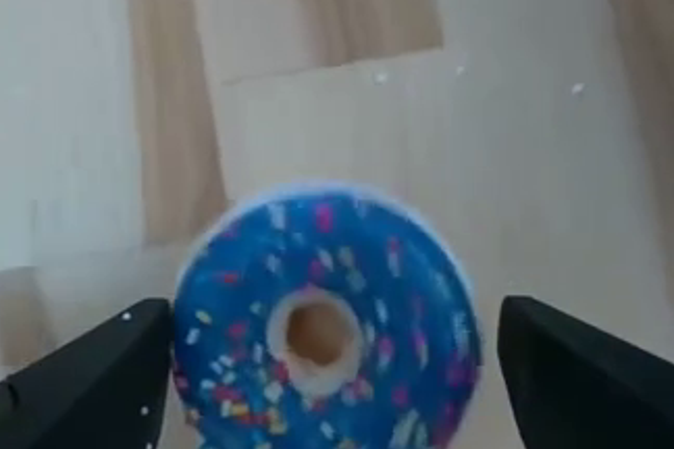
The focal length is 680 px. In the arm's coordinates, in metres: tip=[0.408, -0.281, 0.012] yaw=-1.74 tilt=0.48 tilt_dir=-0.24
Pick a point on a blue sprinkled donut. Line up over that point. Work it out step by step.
Blue sprinkled donut: pixel (323, 339)
Spot straight below the gripper: (341, 333)
Gap right in the image ≈ -0.004 m
Gap up in the image ≈ -0.001 m
Image right, in the arm's axes = (cos(yaw), sin(yaw)) = (cos(-1.74), sin(-1.74)) = (-0.168, -0.986)
Image up, in the arm's axes = (-sin(yaw), cos(yaw)) = (0.986, -0.168)
Move = gap right * image right + gap up * image up = -0.004 * (-0.168, -0.986) + (-0.001) * (0.986, -0.168) = (0.000, 0.004) m
Target = tip + move = (0.408, -0.281) + (0.000, 0.004) = (0.408, -0.277) m
Distance to move = sqrt(0.000^2 + 0.004^2) = 0.004 m
Lined up to begin with (within 0.02 m)? 0.004 < 0.02, so yes
